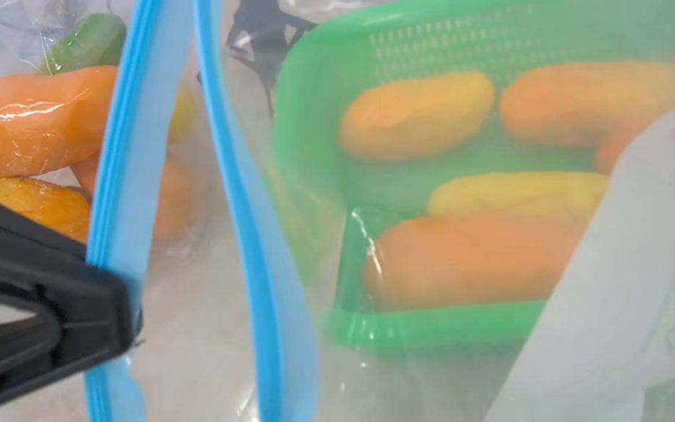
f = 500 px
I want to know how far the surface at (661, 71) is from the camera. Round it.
approx. 0.35 m
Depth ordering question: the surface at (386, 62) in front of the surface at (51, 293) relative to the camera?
no
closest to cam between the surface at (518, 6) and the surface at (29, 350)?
the surface at (29, 350)
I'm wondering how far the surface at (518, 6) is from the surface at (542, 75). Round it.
approx. 0.05 m
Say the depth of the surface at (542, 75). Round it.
approx. 0.36 m
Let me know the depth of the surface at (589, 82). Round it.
approx. 0.35 m
